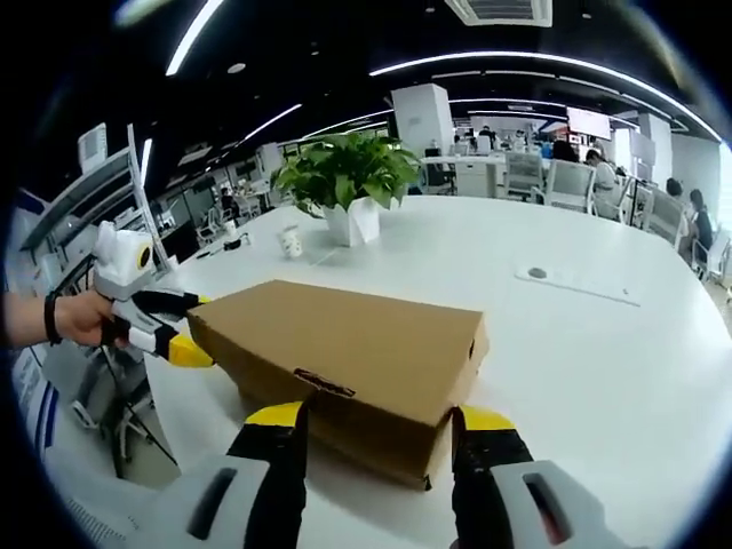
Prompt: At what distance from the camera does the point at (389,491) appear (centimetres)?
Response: About 16.4 centimetres from the camera.

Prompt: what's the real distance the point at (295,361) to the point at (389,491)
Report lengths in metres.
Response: Roughly 0.157 metres.

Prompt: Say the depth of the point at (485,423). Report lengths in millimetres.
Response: It's about 83 millimetres away.

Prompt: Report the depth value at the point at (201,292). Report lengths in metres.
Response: Looks like 0.609 metres.

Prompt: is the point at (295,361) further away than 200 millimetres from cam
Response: No

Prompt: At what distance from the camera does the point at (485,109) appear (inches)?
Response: The point at (485,109) sits about 173.8 inches away.

